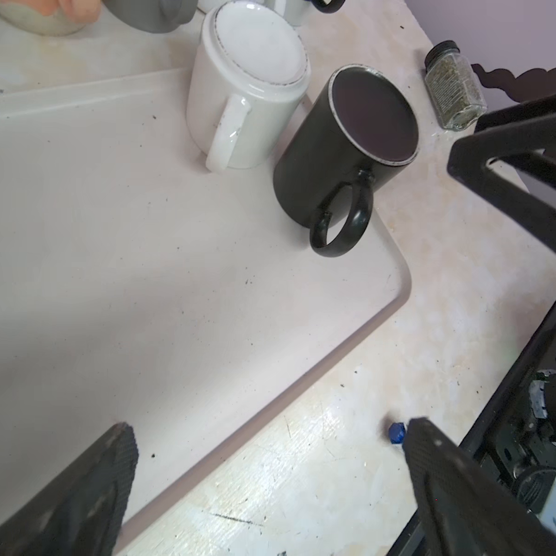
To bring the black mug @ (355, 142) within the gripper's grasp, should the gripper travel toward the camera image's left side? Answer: no
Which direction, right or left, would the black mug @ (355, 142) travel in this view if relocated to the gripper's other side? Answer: left
